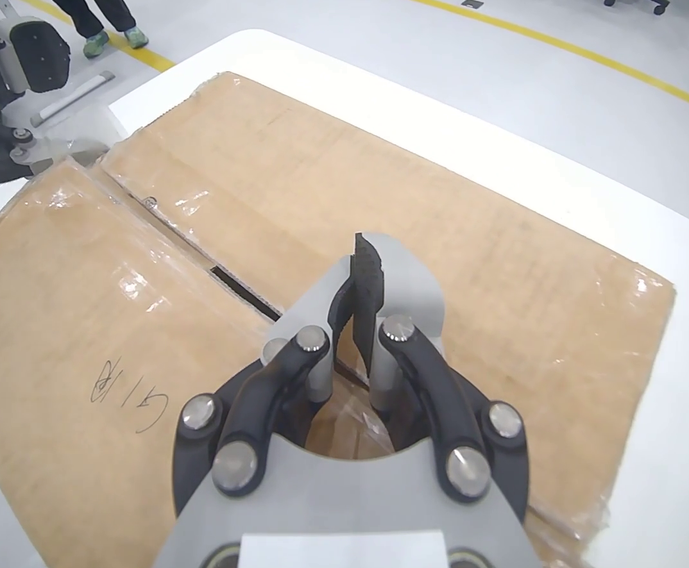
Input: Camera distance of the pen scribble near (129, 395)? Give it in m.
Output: 0.128 meters
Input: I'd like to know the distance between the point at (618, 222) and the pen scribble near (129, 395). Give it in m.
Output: 0.468 meters
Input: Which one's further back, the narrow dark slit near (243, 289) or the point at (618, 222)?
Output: the point at (618, 222)
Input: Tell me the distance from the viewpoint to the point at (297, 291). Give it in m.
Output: 0.142 meters
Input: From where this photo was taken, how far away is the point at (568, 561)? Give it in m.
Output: 0.096 meters
